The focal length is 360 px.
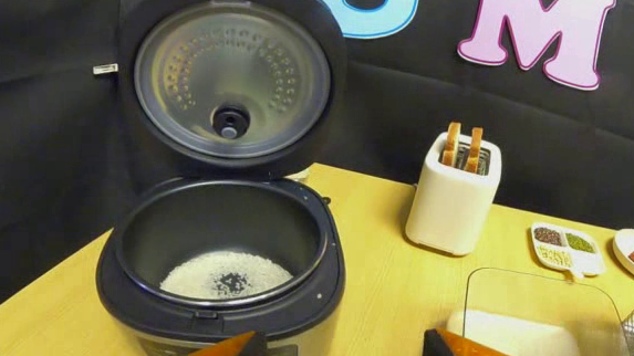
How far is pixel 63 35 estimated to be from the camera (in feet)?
2.081

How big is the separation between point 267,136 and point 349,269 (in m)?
0.255

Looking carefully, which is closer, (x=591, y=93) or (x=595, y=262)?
(x=595, y=262)

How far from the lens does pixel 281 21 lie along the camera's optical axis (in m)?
0.283

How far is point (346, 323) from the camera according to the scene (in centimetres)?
40.5

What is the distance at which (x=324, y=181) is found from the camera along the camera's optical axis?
757mm

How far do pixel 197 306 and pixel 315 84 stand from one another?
25.6 cm

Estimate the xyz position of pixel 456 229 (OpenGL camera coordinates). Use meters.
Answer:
(0.214, -0.091, -0.510)

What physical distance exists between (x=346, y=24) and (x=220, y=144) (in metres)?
0.498

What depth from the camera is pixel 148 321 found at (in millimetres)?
223

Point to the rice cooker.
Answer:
(222, 291)

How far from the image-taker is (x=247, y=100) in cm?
36.2

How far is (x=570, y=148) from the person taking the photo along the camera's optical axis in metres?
0.649

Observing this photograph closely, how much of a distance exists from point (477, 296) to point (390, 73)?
541 mm

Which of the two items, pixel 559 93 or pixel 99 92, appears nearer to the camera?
pixel 559 93

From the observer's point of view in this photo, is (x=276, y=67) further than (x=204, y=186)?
No

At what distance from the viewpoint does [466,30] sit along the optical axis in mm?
641

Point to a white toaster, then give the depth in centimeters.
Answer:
[454,195], 48.7 centimeters

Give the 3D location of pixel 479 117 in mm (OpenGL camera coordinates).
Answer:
(351, 150, -699)
